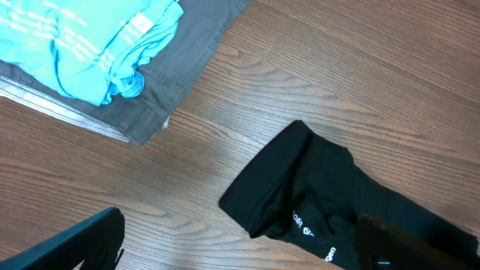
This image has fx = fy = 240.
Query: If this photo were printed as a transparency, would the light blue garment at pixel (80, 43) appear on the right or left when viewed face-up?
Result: left
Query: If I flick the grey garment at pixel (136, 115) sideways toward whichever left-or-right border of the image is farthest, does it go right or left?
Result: right
